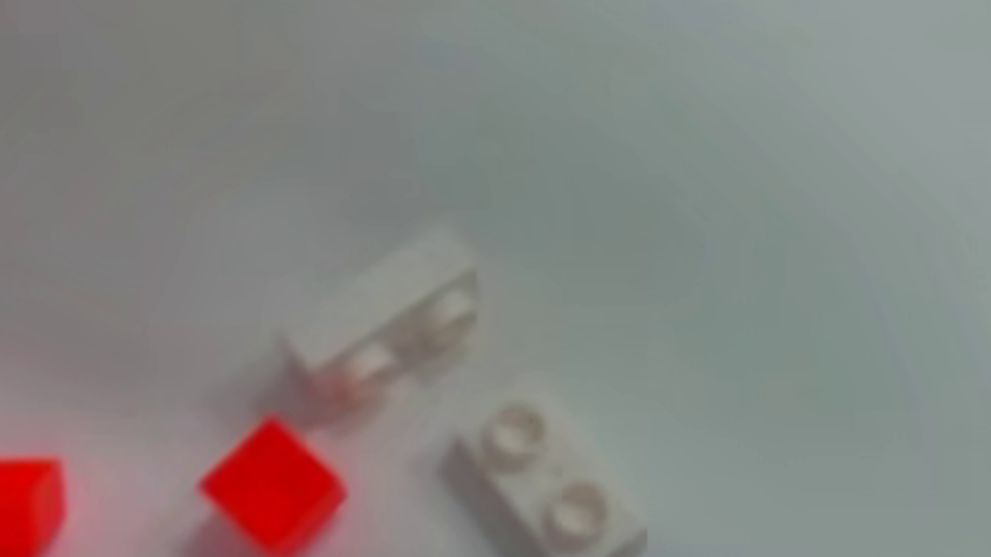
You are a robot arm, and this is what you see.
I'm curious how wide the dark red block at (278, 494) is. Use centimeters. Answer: Roughly 1.7 centimeters.
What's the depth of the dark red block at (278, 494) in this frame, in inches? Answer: Maybe 9.6 inches.
